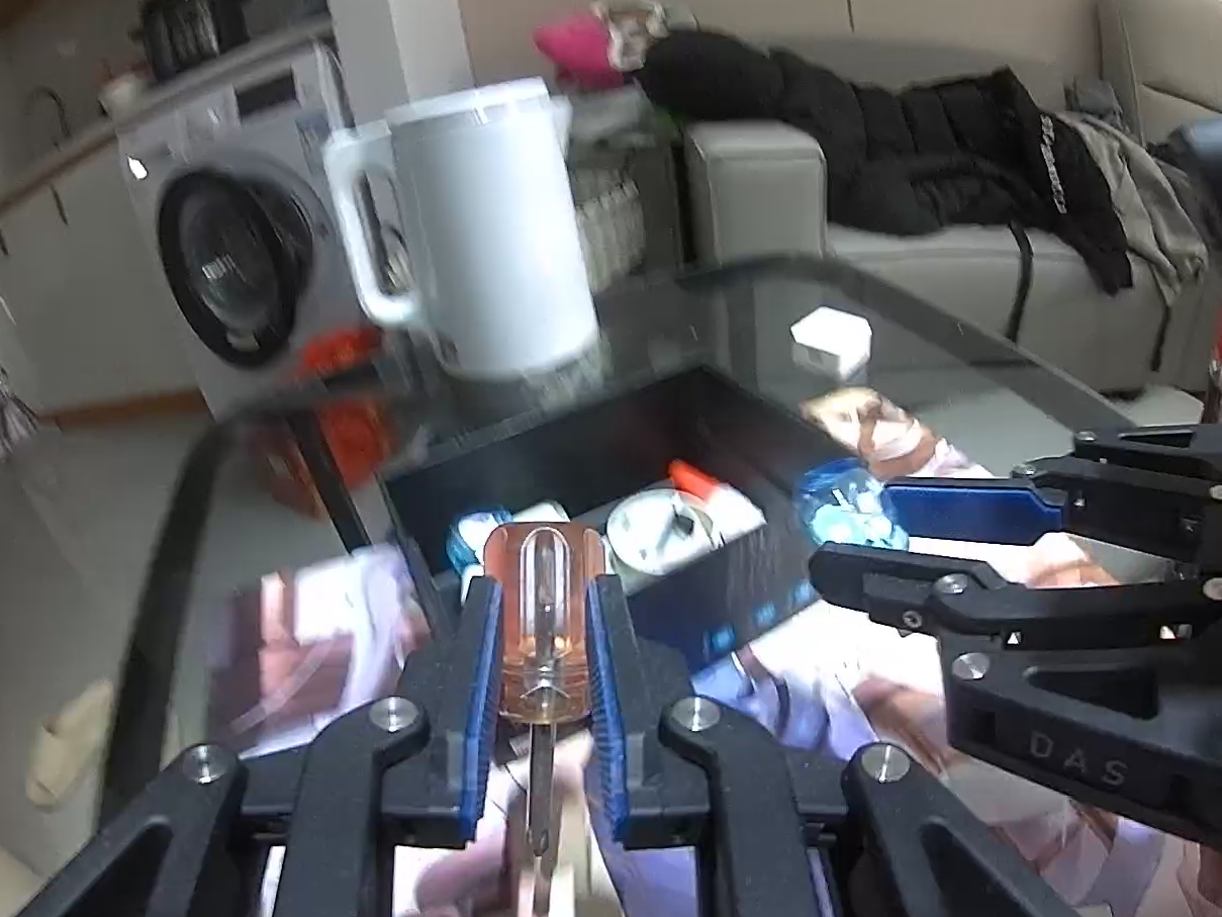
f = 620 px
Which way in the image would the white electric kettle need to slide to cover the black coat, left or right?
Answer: Right.
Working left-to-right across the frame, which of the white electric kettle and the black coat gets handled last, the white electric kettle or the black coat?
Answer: The black coat.
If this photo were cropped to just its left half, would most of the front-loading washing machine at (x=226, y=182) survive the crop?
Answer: Yes.
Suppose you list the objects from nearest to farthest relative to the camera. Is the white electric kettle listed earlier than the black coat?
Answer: Yes.
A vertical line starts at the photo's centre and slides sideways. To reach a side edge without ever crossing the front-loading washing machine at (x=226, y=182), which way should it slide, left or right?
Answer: Right.
